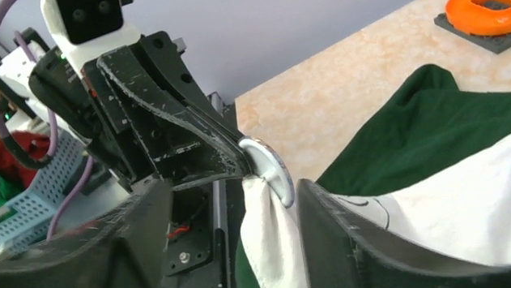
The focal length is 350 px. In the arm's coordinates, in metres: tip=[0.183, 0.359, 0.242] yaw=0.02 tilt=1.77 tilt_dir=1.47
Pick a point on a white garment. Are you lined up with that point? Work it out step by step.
White garment: at (494, 212)
Going straight down, the gripper lands at: (278, 246)
Error right in the image ≈ 0.134 m
Error up in the image ≈ 0.085 m
Image right, in the arm's axes = (cos(yaw), sin(yaw)) = (cos(0.02), sin(0.02)) = (1.000, 0.020)
Image up, in the arm's axes = (-sin(yaw), cos(yaw)) = (-0.020, 1.000)
Move = error right · image right + error up · image up = 0.134 · (1.000, 0.020) + 0.085 · (-0.020, 1.000) = (0.132, 0.088) m
New position = tip + move = (0.183, 0.359) + (0.132, 0.088) = (0.315, 0.447) m
Length of the move = √(0.132² + 0.088²) = 0.159 m
Lined up (within 0.02 m)? 0.159 ≥ 0.02, so no
